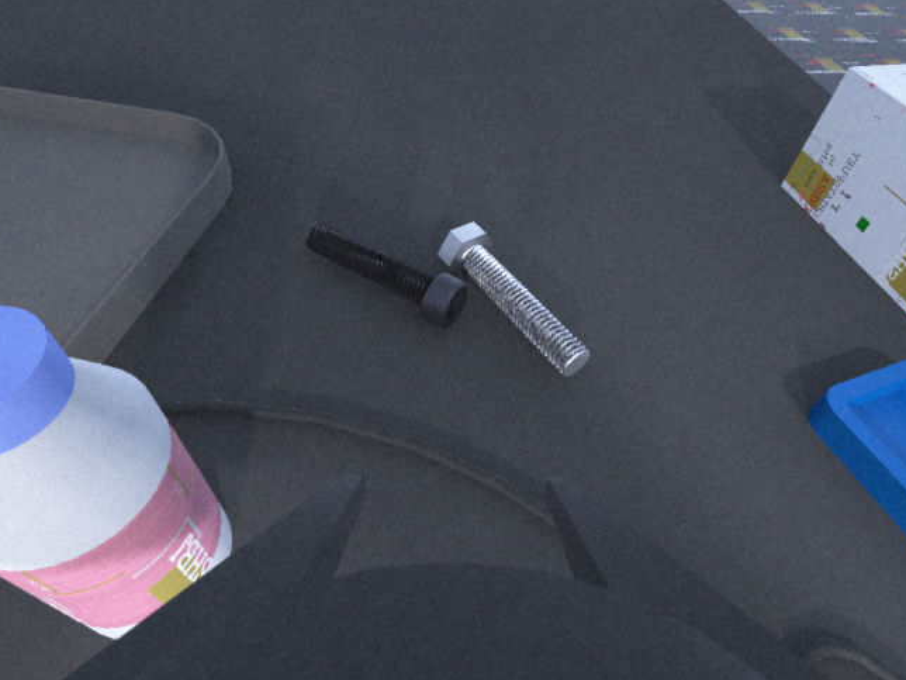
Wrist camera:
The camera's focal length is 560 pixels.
Measure how far the box located at <896, 185> sits above or below the gripper's centerline in the wrist view. Use inches. Leave out the unit. Use signs: + is down.
-4.2
Measure how far the bottle sits above or below the gripper's centerline in the wrist view. Use inches. Leave out the unit. Count down as positive.
-0.5
Measure how far the bolt located at <511, 296> sits above or below the gripper's centerline in the wrist view. Use inches. Leave out the unit. Positive means down.
-2.0
Measure how far the point at <109, 230> sits above or below the gripper's centerline in the wrist view. Use inches. Leave out the unit. Count down as positive.
-3.3
Measure how far the bolt located at <391, 275> sits above or below the gripper's centerline in the wrist view. Use inches. Leave out the unit. Count down as positive.
-2.4
Measure how far the point at <905, 635> sits above or below the gripper's centerline in the wrist view. Use inches. Leave out the unit. Count down as positive.
2.6
For alignment with the box located at <896, 185>, would you move the gripper left or right?
right
Lateral offset, tool tip to the bolt located at <511, 296>, in inches? Leave out the unit. Count left as positive.
-1.0
